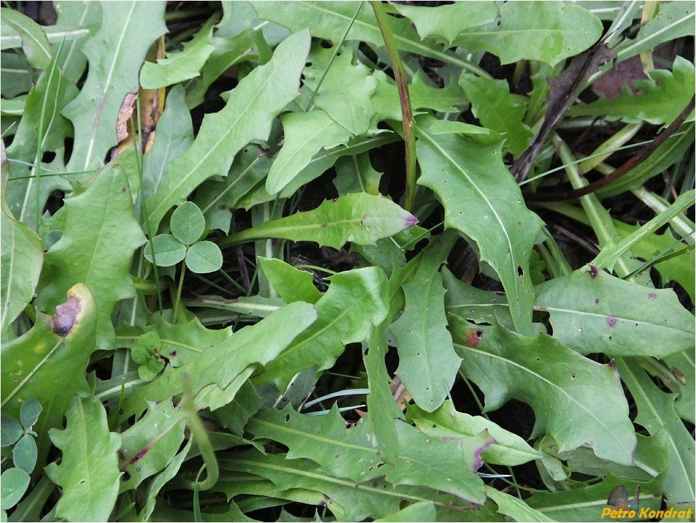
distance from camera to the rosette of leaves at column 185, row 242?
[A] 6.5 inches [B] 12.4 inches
B

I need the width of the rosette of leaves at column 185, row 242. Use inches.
1.0 inches

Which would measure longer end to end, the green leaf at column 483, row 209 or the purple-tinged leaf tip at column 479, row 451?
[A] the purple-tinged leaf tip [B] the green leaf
B

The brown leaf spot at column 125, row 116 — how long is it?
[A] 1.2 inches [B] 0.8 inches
B

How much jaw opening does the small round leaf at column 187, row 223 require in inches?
0.5 inches

